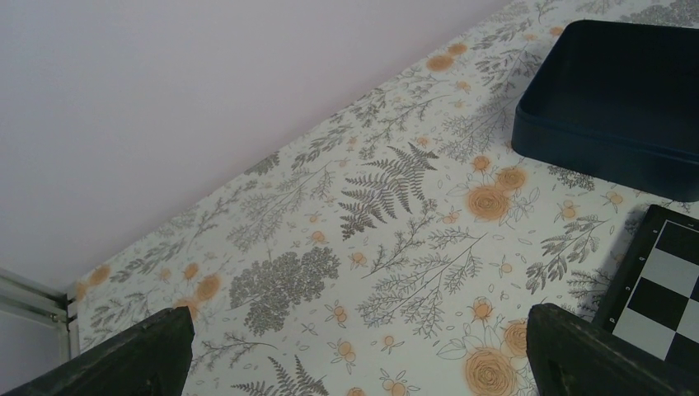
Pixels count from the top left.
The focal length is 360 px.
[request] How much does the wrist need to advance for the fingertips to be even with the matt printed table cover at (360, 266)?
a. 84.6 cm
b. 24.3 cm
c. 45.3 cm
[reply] b.
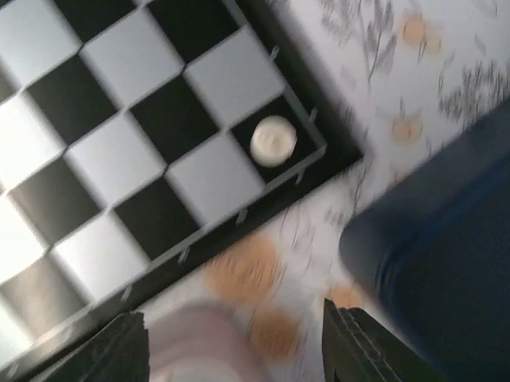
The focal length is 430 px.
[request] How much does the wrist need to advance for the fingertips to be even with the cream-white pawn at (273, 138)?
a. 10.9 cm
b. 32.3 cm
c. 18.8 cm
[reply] a.
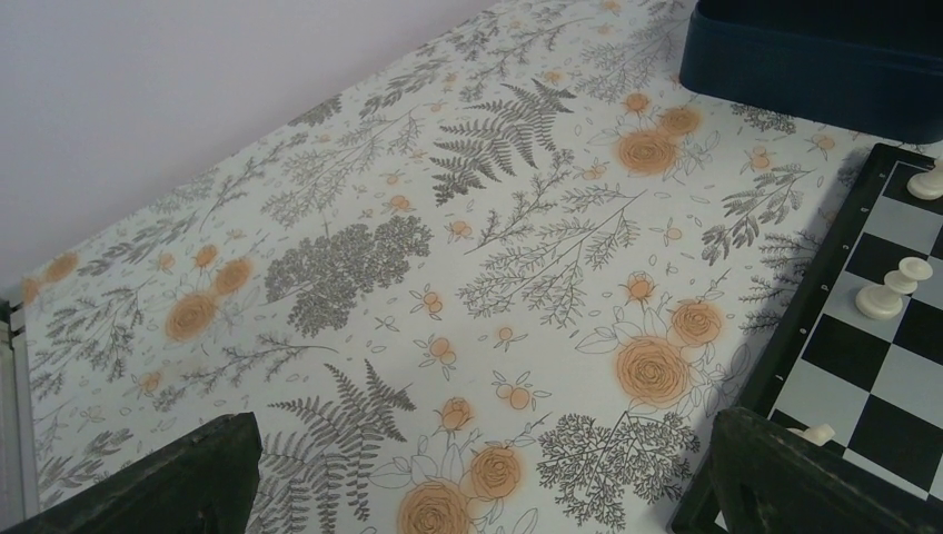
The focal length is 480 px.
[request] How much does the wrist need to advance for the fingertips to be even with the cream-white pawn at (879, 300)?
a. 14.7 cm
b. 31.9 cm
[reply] a.
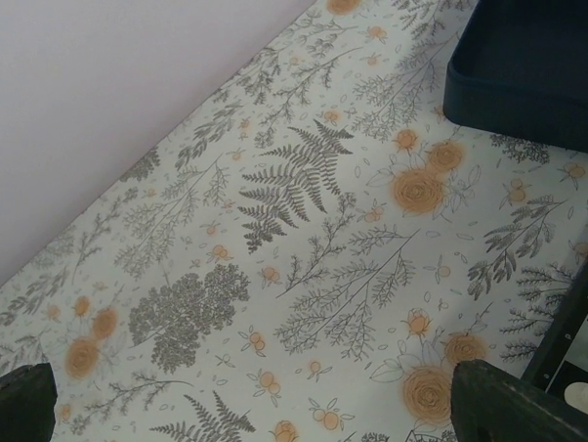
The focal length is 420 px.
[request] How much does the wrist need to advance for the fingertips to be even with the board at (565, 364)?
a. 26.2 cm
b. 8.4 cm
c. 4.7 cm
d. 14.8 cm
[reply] d.
